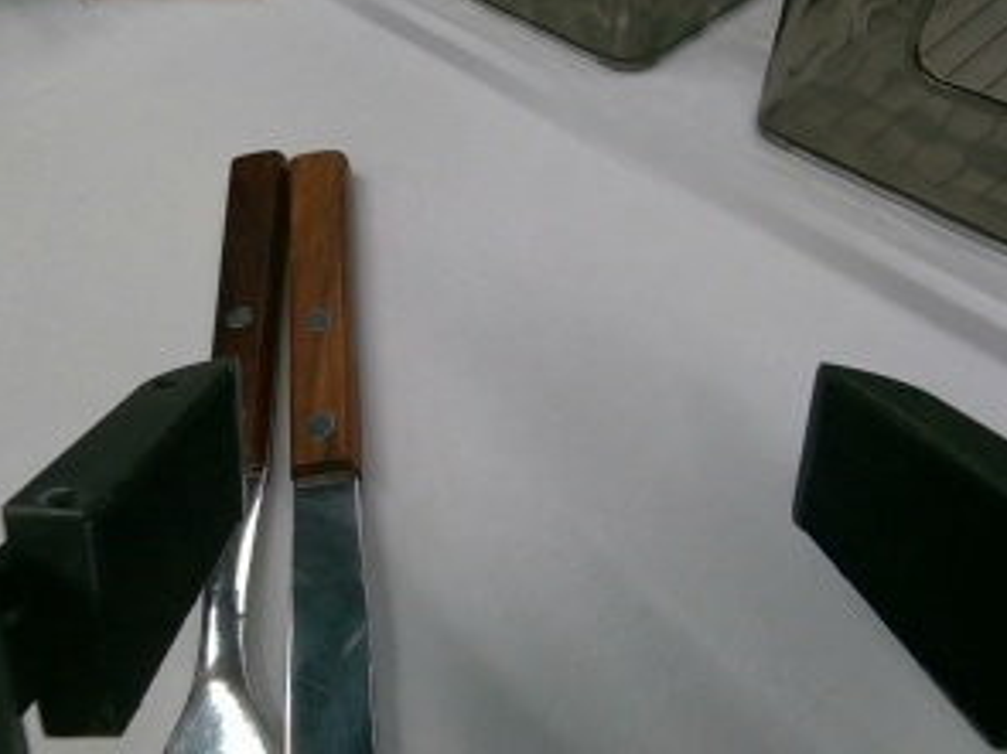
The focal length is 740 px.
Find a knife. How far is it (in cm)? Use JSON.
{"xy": [329, 684], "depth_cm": 12.0}
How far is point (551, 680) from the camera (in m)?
0.121
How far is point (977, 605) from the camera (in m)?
0.069
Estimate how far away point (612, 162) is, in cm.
20.0
